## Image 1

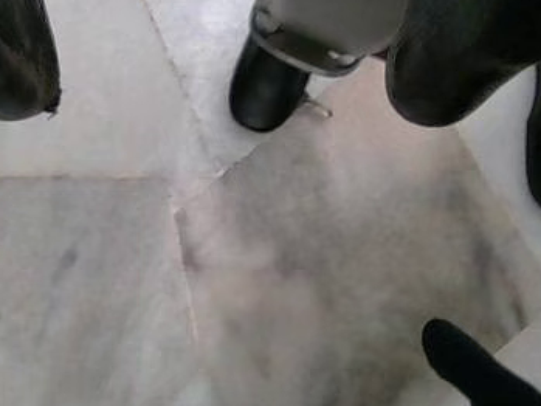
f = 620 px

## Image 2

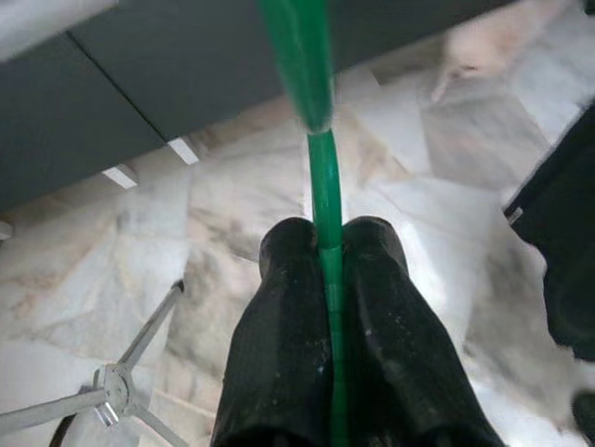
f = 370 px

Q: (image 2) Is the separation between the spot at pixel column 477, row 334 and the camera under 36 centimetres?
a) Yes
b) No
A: b
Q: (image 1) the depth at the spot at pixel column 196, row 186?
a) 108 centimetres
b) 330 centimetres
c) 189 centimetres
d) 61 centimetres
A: d
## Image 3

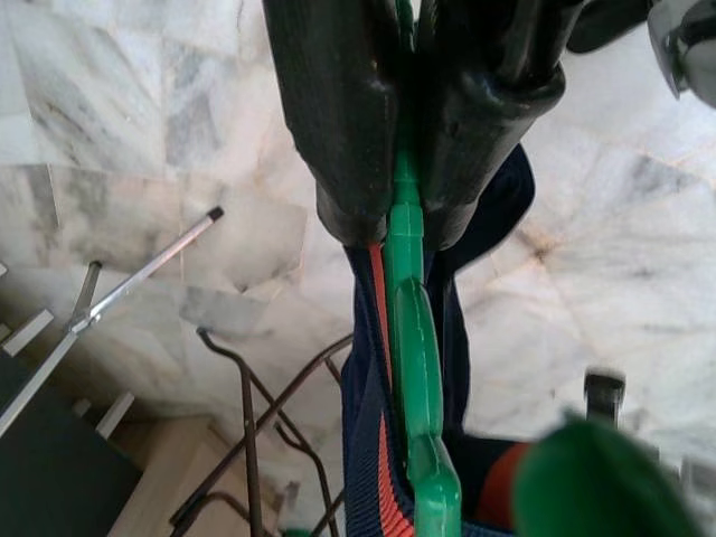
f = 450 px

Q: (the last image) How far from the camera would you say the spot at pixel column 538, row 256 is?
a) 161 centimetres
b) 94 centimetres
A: b
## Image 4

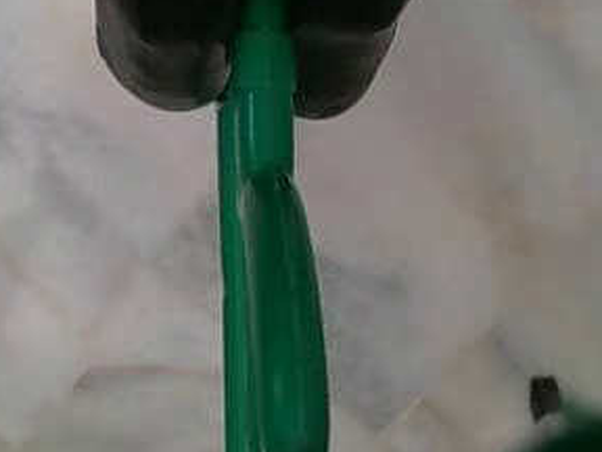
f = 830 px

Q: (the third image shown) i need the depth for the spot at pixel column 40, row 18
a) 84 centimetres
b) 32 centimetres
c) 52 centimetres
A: a
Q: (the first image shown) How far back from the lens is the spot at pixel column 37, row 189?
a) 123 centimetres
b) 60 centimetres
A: b
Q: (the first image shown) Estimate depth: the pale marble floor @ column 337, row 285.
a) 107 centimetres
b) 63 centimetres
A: b
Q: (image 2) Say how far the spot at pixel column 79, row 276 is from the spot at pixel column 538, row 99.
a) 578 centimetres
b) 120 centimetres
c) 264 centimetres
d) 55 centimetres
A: b
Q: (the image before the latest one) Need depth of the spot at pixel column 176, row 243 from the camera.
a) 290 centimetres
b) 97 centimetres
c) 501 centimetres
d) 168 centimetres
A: b
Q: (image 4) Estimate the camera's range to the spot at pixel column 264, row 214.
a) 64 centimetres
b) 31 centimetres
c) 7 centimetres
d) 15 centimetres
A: c
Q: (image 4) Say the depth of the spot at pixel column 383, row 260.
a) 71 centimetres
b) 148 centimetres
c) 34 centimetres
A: a
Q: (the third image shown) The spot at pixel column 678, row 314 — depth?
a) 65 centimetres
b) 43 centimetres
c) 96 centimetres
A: c
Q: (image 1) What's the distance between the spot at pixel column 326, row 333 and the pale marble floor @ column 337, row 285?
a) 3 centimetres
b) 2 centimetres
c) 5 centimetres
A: c
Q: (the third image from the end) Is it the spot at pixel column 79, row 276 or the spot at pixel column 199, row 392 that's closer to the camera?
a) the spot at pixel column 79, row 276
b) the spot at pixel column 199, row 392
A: b
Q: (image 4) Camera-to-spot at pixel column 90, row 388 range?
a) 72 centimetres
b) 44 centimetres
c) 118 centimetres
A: a
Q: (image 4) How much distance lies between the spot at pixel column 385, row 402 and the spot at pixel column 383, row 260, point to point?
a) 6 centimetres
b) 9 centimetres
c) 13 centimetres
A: c
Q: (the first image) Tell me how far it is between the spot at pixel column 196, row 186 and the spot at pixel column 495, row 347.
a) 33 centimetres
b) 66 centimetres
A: a
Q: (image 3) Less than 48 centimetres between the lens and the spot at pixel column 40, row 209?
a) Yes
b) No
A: b
